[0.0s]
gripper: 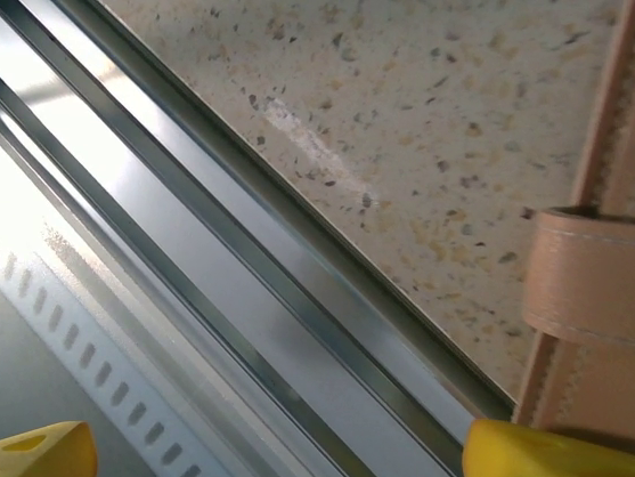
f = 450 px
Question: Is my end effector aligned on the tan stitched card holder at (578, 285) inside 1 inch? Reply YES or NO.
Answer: NO

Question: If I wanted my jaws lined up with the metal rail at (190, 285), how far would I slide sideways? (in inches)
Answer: 1.1 inches to the left

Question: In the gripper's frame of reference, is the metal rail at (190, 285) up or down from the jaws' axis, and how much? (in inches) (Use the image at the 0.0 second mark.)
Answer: 0.2 inches up

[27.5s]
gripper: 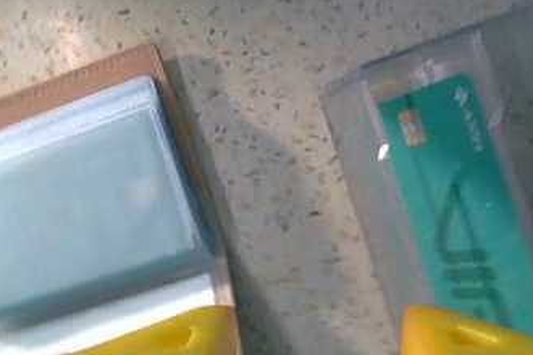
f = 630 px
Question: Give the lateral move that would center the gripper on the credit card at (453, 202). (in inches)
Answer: 1.6 inches to the right

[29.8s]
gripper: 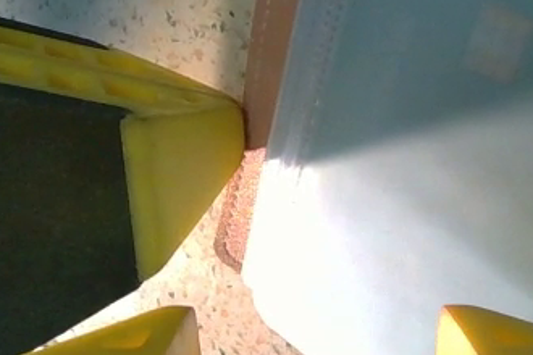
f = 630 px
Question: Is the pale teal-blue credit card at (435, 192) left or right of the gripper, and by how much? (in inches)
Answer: 0.8 inches to the right

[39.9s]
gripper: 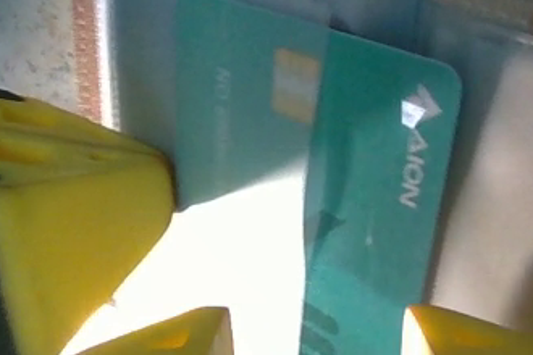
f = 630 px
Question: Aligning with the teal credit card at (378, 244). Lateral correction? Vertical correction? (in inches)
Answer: 0.4 inches to the right, 0.2 inches up

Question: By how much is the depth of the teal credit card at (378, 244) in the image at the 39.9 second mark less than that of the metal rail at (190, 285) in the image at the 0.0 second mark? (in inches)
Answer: 1.7 inches

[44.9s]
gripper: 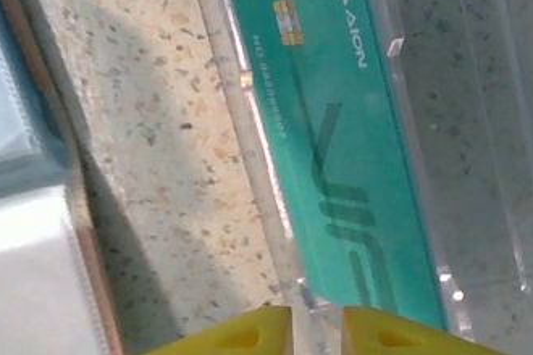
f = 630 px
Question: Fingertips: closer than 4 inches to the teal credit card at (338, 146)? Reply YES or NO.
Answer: YES

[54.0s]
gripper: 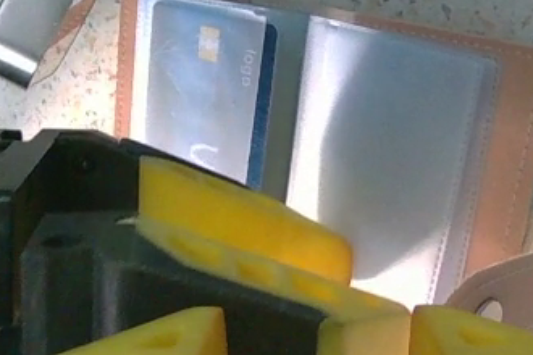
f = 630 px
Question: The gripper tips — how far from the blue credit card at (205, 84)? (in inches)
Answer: approx. 4.9 inches

